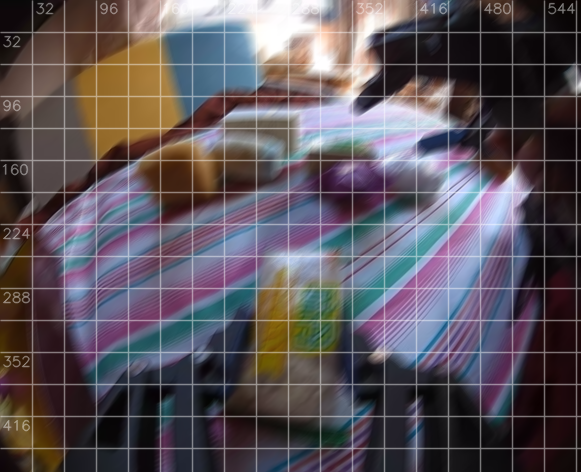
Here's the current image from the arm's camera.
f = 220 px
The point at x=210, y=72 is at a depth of 62 centimeters.
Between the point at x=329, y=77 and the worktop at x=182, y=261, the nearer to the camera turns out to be the worktop at x=182, y=261.
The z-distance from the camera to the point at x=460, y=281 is 13 centimeters.
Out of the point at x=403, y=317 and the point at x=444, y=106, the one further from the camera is the point at x=444, y=106.
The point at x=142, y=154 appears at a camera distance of 30 centimeters.
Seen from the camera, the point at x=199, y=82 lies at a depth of 62 centimeters.
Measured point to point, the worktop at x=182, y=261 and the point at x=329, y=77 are 95 centimeters apart.
